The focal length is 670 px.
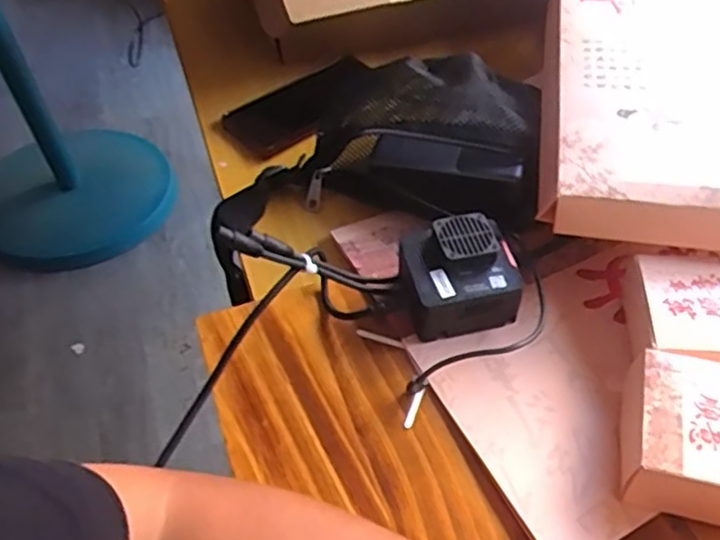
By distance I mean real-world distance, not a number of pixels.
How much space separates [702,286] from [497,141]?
0.655ft

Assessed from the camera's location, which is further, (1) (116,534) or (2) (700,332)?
(2) (700,332)

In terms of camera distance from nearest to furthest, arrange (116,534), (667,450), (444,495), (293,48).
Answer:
(116,534)
(667,450)
(444,495)
(293,48)

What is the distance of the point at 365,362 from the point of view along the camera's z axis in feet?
1.60

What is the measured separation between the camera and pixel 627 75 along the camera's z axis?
21.27 inches

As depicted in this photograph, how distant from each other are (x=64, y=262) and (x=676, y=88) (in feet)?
5.02

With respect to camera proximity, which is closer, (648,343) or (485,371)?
(648,343)

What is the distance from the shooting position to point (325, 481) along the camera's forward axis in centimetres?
42.8

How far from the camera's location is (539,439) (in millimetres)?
426

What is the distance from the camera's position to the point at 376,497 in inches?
16.50

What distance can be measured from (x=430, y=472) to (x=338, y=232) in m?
0.23

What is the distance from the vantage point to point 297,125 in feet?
2.26

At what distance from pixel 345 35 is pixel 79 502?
523mm

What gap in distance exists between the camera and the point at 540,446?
422 millimetres

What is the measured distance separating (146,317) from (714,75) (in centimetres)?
133.4

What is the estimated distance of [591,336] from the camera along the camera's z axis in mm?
484

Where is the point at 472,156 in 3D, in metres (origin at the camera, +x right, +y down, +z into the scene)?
(0.094, -0.095, 0.549)

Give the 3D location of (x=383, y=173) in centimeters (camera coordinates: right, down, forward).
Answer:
(2.1, -8.2, 56.9)

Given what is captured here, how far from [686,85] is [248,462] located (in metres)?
0.45

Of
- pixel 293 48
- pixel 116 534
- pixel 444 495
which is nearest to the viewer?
pixel 116 534

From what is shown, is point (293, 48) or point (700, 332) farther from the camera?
point (293, 48)

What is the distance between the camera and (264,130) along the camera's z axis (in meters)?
0.69

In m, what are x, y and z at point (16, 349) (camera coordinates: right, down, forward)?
(-0.768, 0.182, 1.655)
